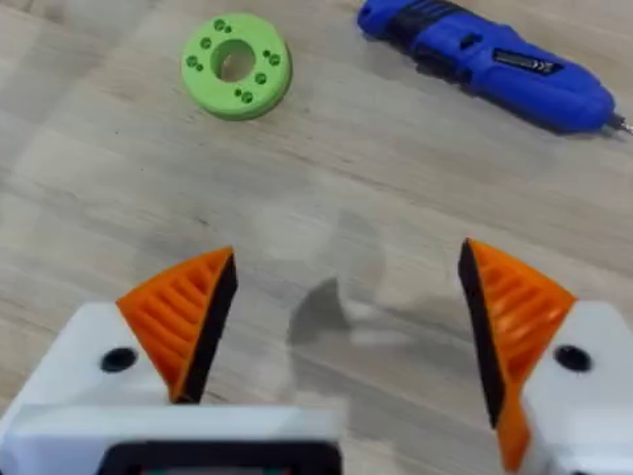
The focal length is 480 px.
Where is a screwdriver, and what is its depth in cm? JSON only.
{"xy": [467, 50], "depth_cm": 36.7}
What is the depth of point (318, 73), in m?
0.413
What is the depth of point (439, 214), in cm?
38.8
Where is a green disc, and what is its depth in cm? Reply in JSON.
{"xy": [239, 99], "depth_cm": 39.5}
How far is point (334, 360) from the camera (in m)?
0.380
